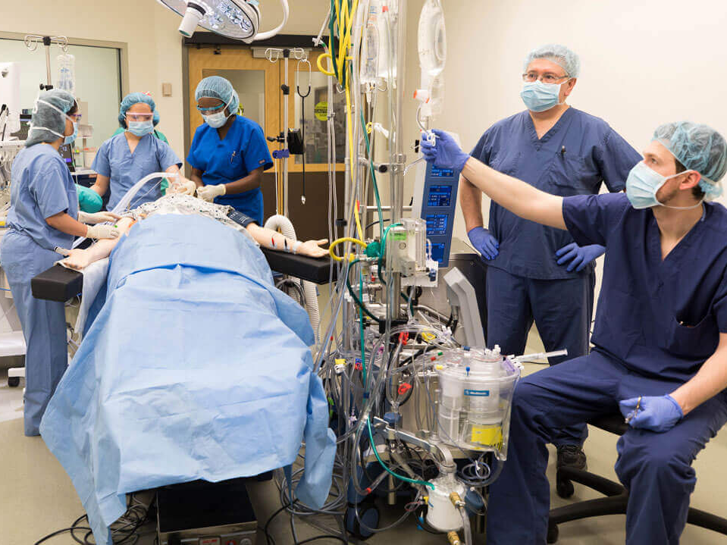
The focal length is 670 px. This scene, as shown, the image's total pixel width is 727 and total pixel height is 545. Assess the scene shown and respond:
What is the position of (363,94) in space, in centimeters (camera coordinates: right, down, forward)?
(0, -56, 210)

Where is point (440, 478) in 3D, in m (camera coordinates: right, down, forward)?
(0.19, 0.51, 1.65)

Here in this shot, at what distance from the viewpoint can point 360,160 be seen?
188cm

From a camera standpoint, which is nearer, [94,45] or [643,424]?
[643,424]

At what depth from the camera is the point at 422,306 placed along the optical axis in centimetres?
227

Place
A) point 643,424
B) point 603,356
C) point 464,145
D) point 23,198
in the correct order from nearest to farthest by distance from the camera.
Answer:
point 643,424 < point 603,356 < point 23,198 < point 464,145

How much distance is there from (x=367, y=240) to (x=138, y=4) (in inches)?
184

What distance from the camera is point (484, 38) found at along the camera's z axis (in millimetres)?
4609

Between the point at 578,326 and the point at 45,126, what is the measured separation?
6.82ft

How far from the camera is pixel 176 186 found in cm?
286

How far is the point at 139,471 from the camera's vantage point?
4.36 feet

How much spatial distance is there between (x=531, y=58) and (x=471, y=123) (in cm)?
255

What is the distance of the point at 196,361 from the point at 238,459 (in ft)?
0.93

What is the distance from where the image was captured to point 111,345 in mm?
1561

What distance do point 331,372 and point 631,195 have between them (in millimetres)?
1030

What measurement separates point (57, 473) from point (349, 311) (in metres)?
1.20

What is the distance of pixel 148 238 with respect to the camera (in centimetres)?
207

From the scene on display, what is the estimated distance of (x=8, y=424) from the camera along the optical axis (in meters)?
2.74

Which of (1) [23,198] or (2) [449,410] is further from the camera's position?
(1) [23,198]

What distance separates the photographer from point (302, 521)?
6.81 feet

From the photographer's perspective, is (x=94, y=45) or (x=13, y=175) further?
(x=94, y=45)

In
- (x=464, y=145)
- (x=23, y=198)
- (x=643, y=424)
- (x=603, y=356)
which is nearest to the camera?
(x=643, y=424)

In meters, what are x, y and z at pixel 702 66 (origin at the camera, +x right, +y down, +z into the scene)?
(1.44, -0.88, 2.87)
